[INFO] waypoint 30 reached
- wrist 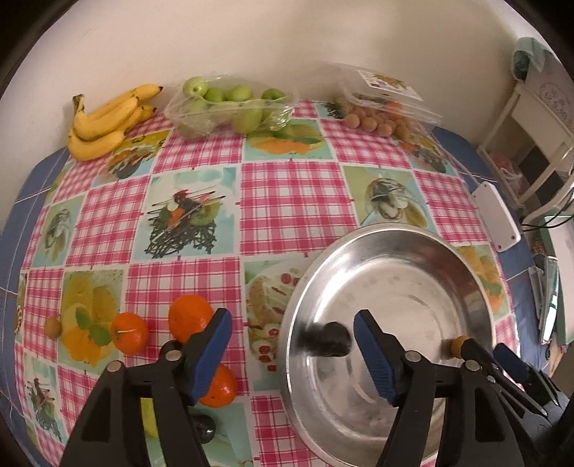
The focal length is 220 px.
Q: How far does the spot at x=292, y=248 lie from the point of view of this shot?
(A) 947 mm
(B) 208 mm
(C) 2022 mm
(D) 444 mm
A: B
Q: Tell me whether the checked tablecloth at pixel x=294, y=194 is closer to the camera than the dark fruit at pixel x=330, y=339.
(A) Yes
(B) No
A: B
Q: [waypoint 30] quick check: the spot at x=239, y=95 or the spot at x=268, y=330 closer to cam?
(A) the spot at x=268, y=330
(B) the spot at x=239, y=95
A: A
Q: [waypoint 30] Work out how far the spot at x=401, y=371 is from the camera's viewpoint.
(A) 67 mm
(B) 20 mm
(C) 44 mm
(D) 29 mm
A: A
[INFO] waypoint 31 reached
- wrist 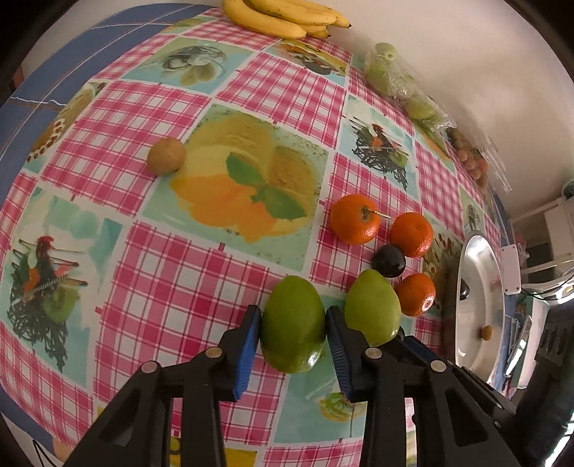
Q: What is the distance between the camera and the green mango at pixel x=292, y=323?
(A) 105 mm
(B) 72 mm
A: A
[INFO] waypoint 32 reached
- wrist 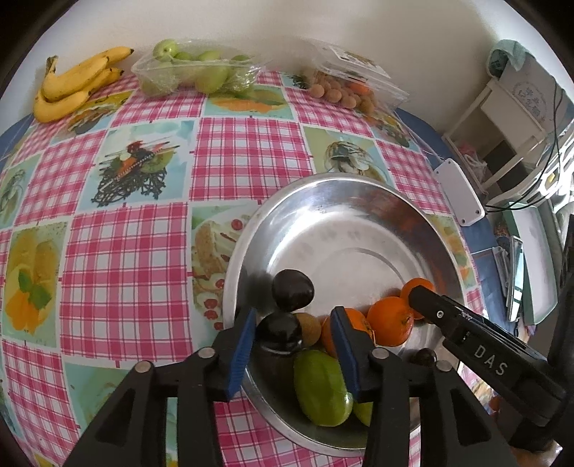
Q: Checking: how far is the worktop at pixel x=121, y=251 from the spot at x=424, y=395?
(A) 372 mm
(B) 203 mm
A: B
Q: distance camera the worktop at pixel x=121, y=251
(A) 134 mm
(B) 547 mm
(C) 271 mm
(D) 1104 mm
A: A
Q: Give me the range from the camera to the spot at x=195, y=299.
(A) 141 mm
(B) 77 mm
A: A
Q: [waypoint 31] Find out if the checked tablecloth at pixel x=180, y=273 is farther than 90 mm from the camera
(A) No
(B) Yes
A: B
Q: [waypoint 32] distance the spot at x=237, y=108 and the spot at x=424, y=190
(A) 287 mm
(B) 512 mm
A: A
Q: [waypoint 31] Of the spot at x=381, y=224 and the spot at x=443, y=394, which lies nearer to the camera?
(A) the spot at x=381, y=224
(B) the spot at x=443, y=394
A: B
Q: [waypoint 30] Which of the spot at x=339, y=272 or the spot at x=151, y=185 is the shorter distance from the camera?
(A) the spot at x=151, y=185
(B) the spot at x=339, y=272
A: B
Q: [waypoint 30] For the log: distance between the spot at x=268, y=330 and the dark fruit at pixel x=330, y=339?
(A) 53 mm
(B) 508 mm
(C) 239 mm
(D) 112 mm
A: A
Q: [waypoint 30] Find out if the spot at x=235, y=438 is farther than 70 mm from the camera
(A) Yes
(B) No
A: A
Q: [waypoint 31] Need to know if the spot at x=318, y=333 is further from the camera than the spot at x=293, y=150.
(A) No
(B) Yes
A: A
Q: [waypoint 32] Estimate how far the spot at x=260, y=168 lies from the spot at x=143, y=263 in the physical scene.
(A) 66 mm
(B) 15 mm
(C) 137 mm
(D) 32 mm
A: C
